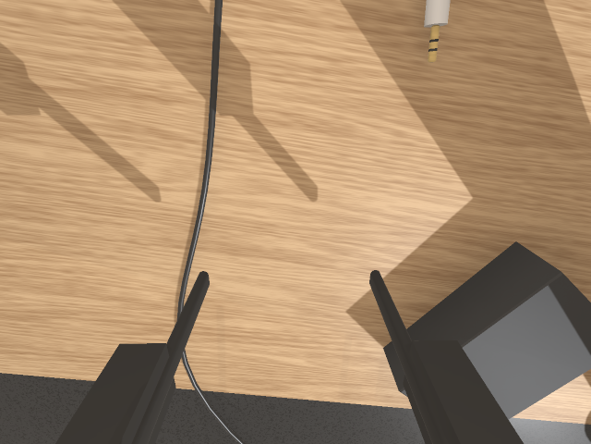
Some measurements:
> The box seen at x=512, y=328 — depth in millimetres? Just the number.
160
> Which is the far one, the spot at pixel x=191, y=47 or the spot at pixel x=123, y=252?
spot at pixel x=123, y=252
> From this vantage point, how far off is the spot at pixel x=32, y=231 in millimetres? Just the number.
171
